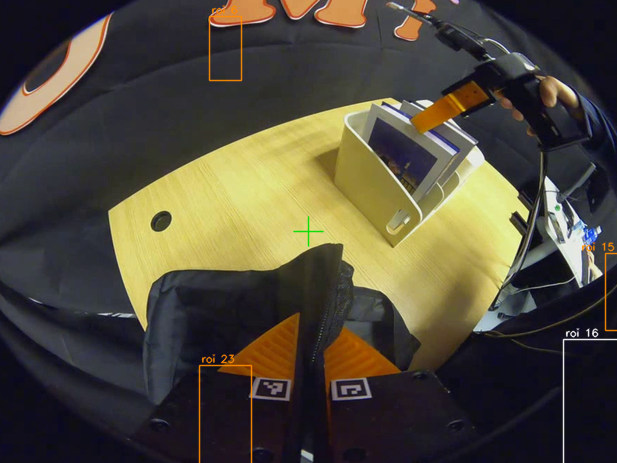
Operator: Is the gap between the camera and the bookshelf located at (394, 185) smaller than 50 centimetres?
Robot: Yes
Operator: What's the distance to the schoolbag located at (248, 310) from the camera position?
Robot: 32.5 centimetres
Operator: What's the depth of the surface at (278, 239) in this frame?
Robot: 44.3 centimetres
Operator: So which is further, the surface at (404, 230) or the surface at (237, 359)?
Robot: The surface at (404, 230)
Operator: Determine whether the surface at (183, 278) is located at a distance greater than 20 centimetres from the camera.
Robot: Yes
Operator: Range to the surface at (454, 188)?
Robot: 40.4 centimetres
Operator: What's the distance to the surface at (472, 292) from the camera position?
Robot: 40.6 centimetres
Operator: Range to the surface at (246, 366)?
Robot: 7.9 centimetres
